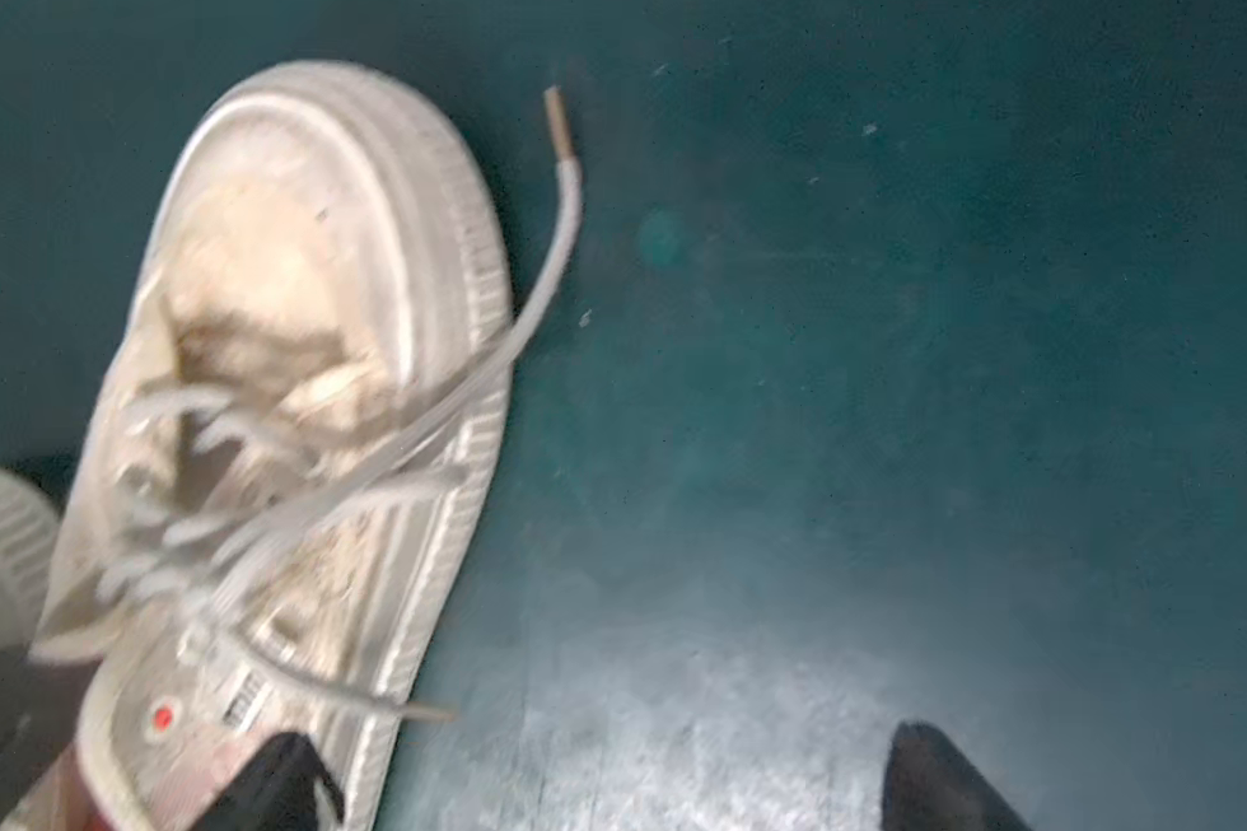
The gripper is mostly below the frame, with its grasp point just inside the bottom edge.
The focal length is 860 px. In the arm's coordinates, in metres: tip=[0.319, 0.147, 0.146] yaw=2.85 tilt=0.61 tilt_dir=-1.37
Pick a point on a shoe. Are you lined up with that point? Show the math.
Shoe: pixel (294, 433)
Going straight down, the gripper lands at: (732, 548)
Offset right in the picture ≈ -0.100 m
Offset up in the picture ≈ 0.028 m
Picture right, in the arm's axes = (cos(yaw), sin(yaw)) = (cos(2.85), sin(2.85)) = (-0.958, 0.287)
Picture up, in the arm's axes = (-sin(yaw), cos(yaw)) = (-0.287, -0.958)
Move = offset right × picture right + offset up × picture up = -0.100 × (-0.958, 0.287) + 0.028 × (-0.287, -0.958) = (0.088, -0.056) m
New position = tip + move = (0.319, 0.147) + (0.088, -0.056) = (0.407, 0.091) m
Length of the move = √(0.088² + (-0.056)²) = 0.104 m
Lined up (within 0.02 m)? 0.104 ≥ 0.02, so no
